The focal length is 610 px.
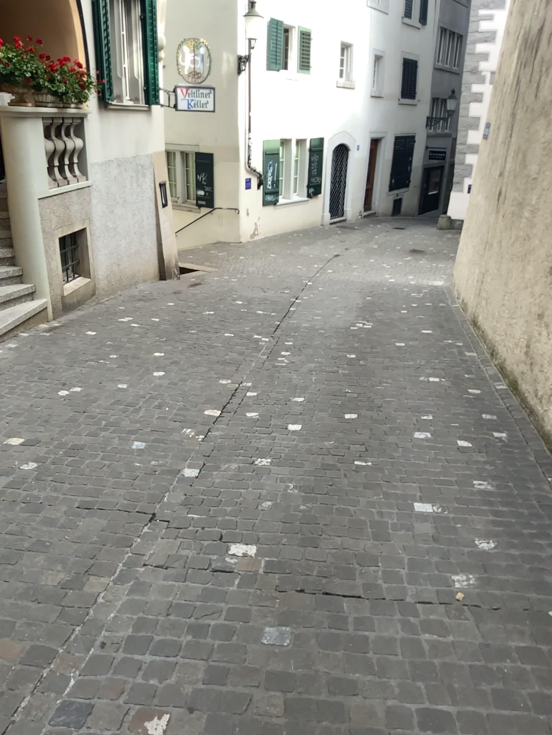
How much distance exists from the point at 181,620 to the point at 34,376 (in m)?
3.27

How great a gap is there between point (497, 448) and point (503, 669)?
6.91ft

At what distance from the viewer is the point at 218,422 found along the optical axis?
427 centimetres

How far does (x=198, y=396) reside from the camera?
186 inches

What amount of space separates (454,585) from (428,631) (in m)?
0.33

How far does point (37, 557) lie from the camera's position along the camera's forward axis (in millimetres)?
2629

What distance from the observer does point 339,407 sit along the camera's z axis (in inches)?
183

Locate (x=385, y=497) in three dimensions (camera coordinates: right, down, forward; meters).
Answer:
(0.59, 0.74, 3.28)

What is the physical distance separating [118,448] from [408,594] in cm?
203

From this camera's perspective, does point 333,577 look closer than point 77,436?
Yes

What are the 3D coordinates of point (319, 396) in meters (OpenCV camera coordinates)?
(0.35, 0.29, 4.88)

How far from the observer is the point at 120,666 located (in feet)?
6.70

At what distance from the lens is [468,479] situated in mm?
3510

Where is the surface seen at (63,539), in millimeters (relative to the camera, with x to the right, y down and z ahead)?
(-962, 821, 2766)

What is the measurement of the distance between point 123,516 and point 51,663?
3.20 ft

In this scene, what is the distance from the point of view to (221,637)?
2.18 m

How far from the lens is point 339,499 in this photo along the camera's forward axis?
3.23 metres

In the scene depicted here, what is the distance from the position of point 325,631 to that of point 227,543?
0.71 metres

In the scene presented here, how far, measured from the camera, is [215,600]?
94.1 inches
